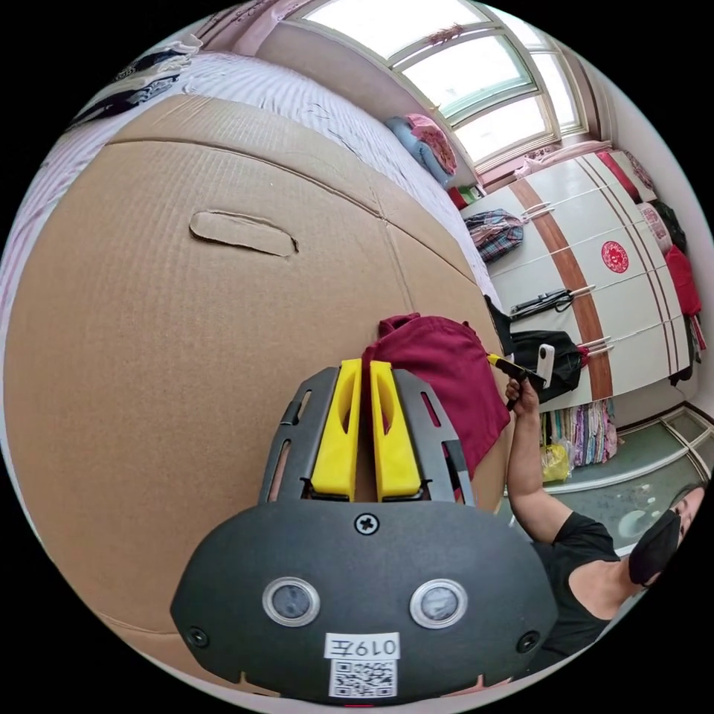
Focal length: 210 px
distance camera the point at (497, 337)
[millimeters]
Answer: 1004 mm.
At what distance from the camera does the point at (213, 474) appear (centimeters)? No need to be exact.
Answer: 14 cm.
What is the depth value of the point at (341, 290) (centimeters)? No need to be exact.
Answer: 31 cm.
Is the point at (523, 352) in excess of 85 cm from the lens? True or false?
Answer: True.
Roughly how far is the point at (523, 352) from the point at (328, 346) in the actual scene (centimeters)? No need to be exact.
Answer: 274 cm.
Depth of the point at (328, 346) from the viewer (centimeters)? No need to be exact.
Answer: 26 cm.
